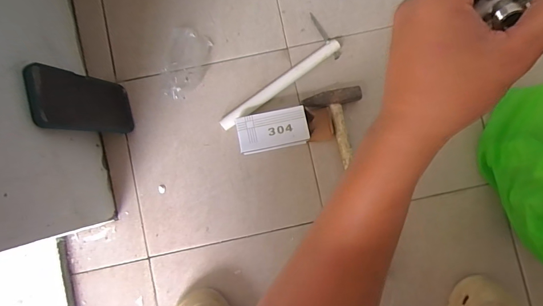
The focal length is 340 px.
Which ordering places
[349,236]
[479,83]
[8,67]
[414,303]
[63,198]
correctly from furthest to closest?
[414,303], [63,198], [8,67], [349,236], [479,83]

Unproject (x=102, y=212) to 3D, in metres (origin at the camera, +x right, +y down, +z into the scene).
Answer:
(-0.257, 0.091, 0.517)

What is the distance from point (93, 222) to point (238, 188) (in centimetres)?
21.9

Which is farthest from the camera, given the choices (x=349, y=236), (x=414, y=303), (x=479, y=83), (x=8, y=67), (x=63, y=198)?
(x=414, y=303)

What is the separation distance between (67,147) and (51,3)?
0.23m

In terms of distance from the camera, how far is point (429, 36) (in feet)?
0.68

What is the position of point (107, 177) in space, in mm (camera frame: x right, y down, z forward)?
(-265, 40, 550)

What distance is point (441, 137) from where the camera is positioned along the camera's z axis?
21.7 centimetres

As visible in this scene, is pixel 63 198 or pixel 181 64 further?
pixel 181 64

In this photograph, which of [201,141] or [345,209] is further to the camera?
[201,141]

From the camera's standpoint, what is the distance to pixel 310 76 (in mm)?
579

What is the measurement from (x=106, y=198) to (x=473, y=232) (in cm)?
60.1

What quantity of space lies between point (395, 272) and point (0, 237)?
1.722 ft

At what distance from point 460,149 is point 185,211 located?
1.532 feet

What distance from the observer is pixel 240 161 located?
0.57m

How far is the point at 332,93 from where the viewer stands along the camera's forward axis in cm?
55.9

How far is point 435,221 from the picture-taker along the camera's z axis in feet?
1.85

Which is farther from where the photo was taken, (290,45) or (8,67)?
(290,45)

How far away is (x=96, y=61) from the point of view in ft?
1.89

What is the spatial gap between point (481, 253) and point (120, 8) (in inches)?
28.77

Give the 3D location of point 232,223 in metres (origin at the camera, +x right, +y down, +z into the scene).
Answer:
(-0.063, 0.116, 0.559)

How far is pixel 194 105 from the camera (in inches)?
22.48

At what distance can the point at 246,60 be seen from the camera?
57.9 centimetres
